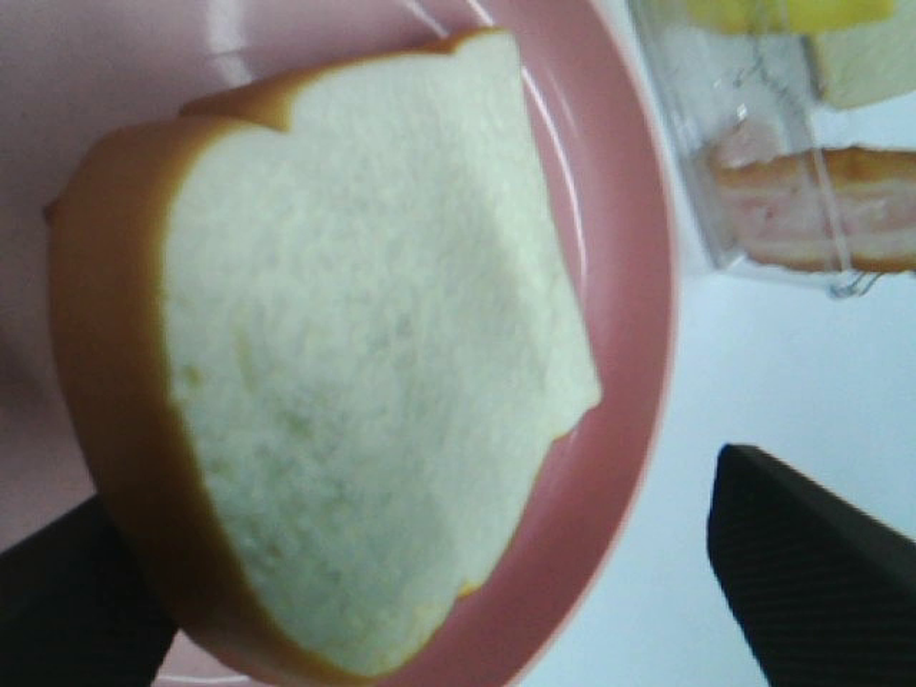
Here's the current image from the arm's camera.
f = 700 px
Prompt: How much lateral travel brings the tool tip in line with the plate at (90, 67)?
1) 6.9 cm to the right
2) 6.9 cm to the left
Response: 2)

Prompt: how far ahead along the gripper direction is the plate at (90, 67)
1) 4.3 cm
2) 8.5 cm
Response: 1)

